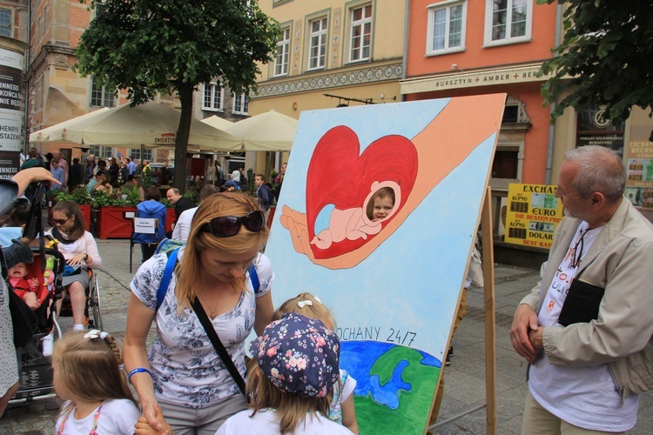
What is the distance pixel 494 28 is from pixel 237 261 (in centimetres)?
1334

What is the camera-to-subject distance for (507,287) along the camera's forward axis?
27.6ft

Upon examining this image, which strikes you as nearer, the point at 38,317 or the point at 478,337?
the point at 38,317

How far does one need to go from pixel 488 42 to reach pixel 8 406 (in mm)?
12888

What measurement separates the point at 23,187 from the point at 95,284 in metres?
2.43

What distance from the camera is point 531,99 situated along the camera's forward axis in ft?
41.7

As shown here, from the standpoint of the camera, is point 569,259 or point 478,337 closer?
point 569,259

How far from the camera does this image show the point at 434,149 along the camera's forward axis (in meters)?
2.87

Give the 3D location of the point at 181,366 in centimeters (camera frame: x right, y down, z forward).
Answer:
(-51, 53, 186)

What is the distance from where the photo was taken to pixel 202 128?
12.7 meters

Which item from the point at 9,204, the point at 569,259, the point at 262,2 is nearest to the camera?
the point at 569,259

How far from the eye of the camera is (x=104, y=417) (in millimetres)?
1916

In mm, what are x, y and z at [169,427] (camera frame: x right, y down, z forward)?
(-508, 680, 1702)

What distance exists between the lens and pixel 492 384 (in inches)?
104

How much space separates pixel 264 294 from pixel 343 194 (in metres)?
1.29

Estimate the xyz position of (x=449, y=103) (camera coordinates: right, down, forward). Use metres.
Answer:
(0.67, -0.62, 2.88)

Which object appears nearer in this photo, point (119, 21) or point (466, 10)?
point (119, 21)

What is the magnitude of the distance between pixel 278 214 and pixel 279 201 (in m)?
0.10

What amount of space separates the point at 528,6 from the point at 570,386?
12.4 m

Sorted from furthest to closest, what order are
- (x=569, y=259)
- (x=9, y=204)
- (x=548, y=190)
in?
(x=548, y=190) > (x=9, y=204) > (x=569, y=259)

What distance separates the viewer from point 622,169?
2.07 metres

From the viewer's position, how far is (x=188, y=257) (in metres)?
1.82

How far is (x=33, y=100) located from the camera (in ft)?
124
